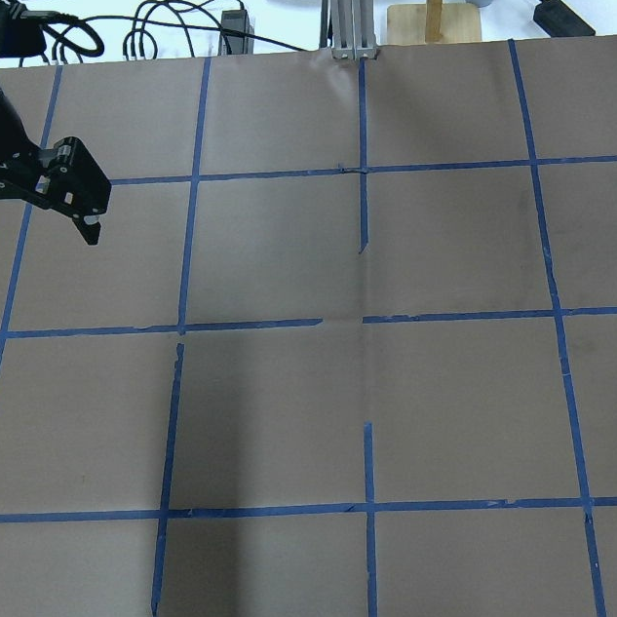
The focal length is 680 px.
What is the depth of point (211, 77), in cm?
107.5
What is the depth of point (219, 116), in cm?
104.1
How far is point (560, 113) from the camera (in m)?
1.000
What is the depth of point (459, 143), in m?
0.992
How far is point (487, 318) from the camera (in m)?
0.873
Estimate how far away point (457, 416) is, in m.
0.828
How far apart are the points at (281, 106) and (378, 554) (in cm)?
66.8
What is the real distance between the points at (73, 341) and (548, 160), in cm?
70.0
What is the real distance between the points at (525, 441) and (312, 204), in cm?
43.4
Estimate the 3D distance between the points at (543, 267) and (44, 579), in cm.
71.6
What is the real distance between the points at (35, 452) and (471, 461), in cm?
52.8
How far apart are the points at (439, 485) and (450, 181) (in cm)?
43.1
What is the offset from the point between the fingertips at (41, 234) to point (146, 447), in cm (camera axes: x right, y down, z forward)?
1.5, 22.4, 25.0
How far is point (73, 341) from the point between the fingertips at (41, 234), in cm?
34.5
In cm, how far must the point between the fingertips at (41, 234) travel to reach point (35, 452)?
36.4
